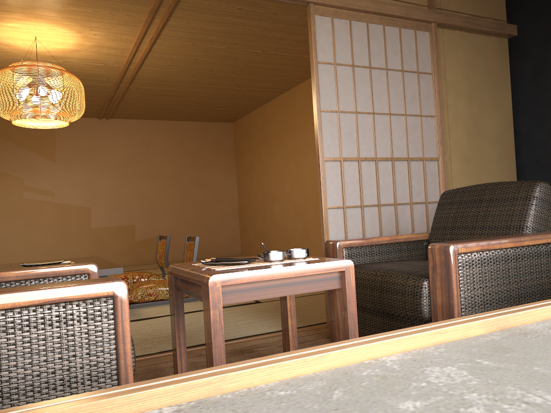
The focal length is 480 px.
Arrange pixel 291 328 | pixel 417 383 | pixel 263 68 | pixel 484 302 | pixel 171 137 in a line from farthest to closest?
pixel 171 137 → pixel 263 68 → pixel 291 328 → pixel 484 302 → pixel 417 383

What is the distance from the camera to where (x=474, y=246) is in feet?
5.84

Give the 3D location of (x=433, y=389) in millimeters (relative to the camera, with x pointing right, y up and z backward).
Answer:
(252, -277, -762)

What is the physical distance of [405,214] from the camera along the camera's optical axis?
4129 millimetres

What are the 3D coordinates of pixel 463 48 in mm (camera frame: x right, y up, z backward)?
(1370, 1223, -3485)

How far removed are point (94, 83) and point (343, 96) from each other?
11.8ft

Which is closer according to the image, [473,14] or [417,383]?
[417,383]

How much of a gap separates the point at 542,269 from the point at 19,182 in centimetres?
749

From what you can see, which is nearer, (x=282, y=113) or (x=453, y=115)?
(x=453, y=115)

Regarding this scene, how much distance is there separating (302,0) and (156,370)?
2.20m

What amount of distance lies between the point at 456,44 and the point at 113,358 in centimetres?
325

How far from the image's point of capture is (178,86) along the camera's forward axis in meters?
6.38

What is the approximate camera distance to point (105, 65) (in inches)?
213

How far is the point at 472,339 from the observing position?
1.03 m

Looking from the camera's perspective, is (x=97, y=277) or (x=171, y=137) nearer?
(x=97, y=277)

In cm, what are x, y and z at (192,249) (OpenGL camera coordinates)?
(-75, -30, -429)

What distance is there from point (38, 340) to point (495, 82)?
360cm

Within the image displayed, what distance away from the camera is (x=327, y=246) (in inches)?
97.6

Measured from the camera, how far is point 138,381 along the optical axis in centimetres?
205

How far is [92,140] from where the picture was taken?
789cm

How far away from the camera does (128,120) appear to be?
815 centimetres

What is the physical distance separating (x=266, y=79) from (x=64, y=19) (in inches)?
109

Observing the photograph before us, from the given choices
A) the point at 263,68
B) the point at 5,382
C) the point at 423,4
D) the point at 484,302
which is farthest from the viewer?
the point at 263,68
